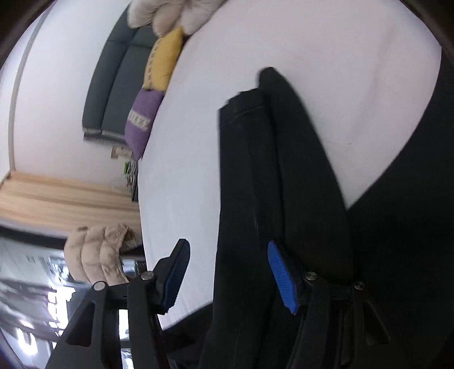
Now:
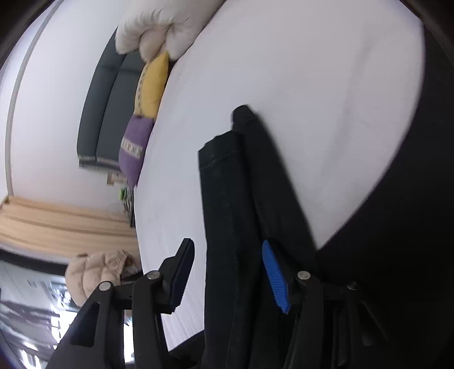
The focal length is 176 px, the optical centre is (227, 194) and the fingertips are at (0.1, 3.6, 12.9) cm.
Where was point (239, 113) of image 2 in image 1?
[264, 74]
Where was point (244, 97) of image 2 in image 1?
[266, 63]
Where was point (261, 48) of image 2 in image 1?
[285, 21]
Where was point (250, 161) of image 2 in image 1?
[277, 120]
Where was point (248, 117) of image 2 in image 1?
[275, 77]
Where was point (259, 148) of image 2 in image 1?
[286, 108]
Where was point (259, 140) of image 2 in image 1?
[286, 100]
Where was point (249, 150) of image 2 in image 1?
[275, 110]
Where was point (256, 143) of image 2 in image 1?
[282, 103]
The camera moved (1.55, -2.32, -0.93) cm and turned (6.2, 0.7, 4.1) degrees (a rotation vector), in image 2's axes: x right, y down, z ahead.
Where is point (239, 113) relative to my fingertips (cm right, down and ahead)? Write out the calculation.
In image 1: (264, 74)
Lens distortion: too large to triangulate
Depth by eye ~ 17.0 cm
Right of the camera ~ 1.3 cm
Down from the camera ~ -8.5 cm
Offset = (right, down, depth) - fingertips = (1.3, -8.5, 17.0) - (0.1, 3.6, 12.9) = (1.2, -12.1, 4.1) cm
Is that point where the fingertips would close? no
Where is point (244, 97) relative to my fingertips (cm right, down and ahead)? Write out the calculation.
In image 1: (266, 63)
Lens distortion: too large to triangulate
Depth by eye ~ 18.1 cm
Right of the camera ~ 2.0 cm
Down from the camera ~ -11.3 cm
Offset = (right, down, depth) - fingertips = (2.0, -11.3, 18.1) - (0.1, 3.6, 12.9) = (1.9, -14.9, 5.2) cm
Is that point where the fingertips would close? no
